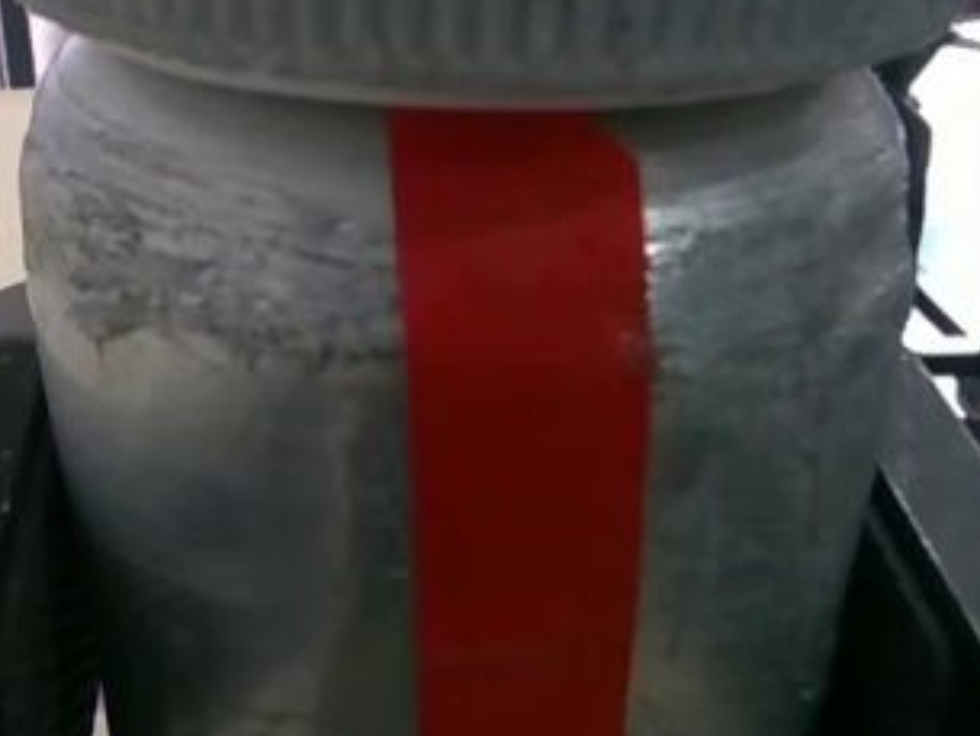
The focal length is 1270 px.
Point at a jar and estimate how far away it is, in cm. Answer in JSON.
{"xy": [467, 168], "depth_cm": 5.6}
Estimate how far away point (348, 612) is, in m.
0.060
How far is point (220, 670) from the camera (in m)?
0.064
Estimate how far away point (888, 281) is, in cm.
6.2
